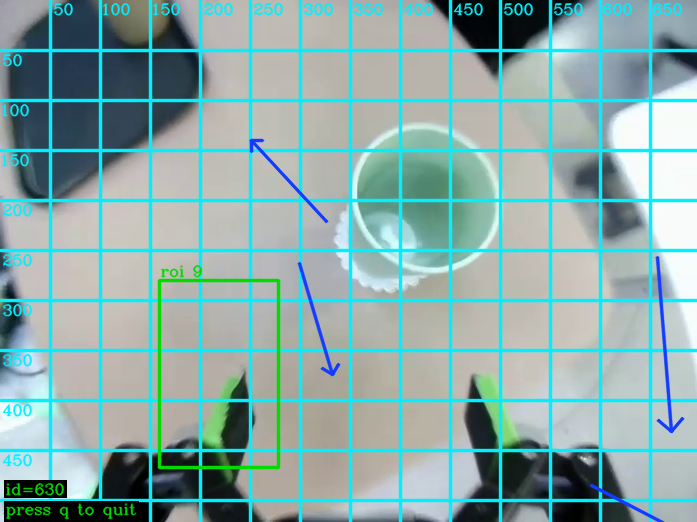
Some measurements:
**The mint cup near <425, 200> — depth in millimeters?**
317 mm

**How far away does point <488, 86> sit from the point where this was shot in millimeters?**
402 mm

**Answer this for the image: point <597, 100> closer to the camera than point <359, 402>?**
No

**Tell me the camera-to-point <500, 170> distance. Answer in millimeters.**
390 mm

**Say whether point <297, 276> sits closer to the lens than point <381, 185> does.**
No

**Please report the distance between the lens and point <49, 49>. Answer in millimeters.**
371 mm

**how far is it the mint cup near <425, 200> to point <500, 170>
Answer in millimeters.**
132 mm

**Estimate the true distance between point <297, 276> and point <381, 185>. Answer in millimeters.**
119 mm

